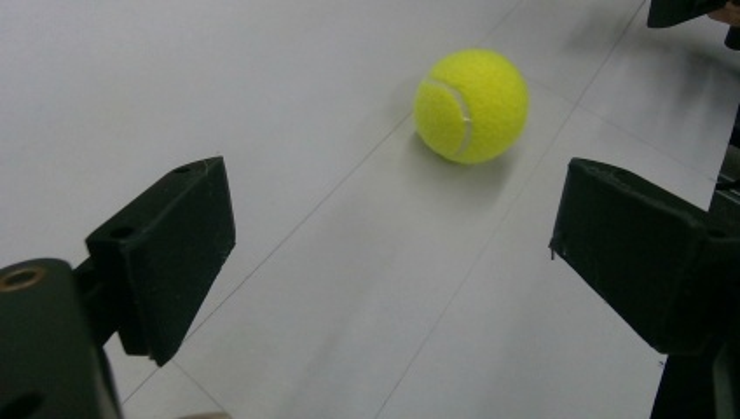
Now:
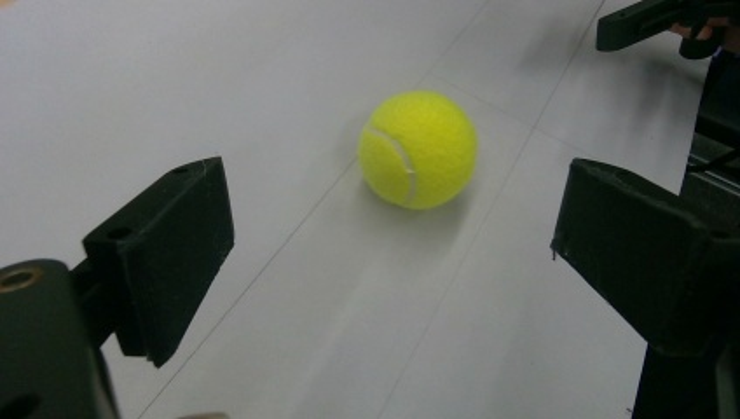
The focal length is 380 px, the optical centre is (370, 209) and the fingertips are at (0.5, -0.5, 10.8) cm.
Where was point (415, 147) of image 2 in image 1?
[474, 96]
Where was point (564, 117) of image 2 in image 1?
[606, 98]
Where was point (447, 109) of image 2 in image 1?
[505, 65]
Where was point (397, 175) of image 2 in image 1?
[453, 123]
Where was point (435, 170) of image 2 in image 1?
[491, 120]
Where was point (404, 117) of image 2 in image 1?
[464, 69]
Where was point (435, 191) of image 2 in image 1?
[488, 141]
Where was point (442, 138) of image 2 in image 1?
[500, 90]
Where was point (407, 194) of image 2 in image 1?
[461, 143]
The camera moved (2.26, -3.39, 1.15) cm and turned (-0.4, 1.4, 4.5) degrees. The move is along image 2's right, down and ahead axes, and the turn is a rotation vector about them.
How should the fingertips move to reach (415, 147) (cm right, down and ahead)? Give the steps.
In image 1: (474, 96)
Lens distortion: small
Without the rotation = (474, 96) rotated by (0.4, -1.4, -4.5) degrees = (455, 86)
Shift in y = 86 - 147 = -61 px
Pixels from centre = 86 - 209 = -123 px
Depth = (focal length * move down - pixels from centre * move ahead) / shift = (380 * (-3.39) - (-123) * 1.15) / (-61) = (-1288.2 - (-141.45)) / (-61) = -1146.75 / (-61) = 18.8 cm
Right of the camera = (x - centre x) * depth / focal length = (415 - 370) * 18.8 / 380 = 2.2 cm
Down from the camera = (y - centre y) * depth / focal length = (147 - 209) * 18.8 / 380 = -3.1 cm
Offset = (right, down, depth) - fingertips = (2.2, -3.1, 18.8) - (0.5, -0.5, 10.8) = (1.7, -2.6, 8.0) cm
Is that point where the fingertips would close? no
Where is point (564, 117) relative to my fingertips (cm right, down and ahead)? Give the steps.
In image 1: (606, 98)
Lens distortion: small
Without the rotation = (606, 98) rotated by (0.4, -1.4, -4.5) degrees = (584, 79)
Shift in y = 79 - 117 = -38 px
Pixels from centre = 79 - 209 = -130 px
Depth = (focal length * move down - pixels from centre * move ahead) / shift = (380 * (-3.39) - (-130) * 1.15) / (-38) = (-1288.2 - (-149.5)) / (-38) = -1138.7 / (-38) = 30.0 cm
Right of the camera ~ 15.5 cm
Down from the camera ~ -7.3 cm
Offset = (right, down, depth) - fingertips = (15.5, -7.3, 30.0) - (0.5, -0.5, 10.8) = (15.0, -6.8, 19.2) cm
Is that point where the fingertips would close? no
